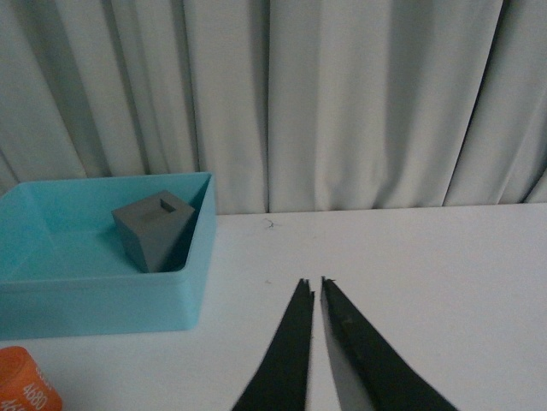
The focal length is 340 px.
Query: Distance of pixel column 294, row 265 from camera < 200 mm?
Result: No.
Query: i need the depth for pixel column 231, row 205
Answer in millimeters. Leave out the unit.
Result: 645
Query: As seen in the photo, which lies farther from the camera: pixel column 54, row 354 or pixel column 520, row 45?
Result: pixel column 520, row 45
Query: What's the z-distance of pixel column 514, row 266 from the camera? Answer in millimeters. Leave out the unit.
Result: 518
Query: From where this photo was taken, how far away is pixel column 140, row 55? Answer in millimeters. Leave out the unit.
Result: 472
Query: How far away from the viewer does pixel column 233, row 96 sit? Answer in millimeters. Leave out the unit.
Result: 514
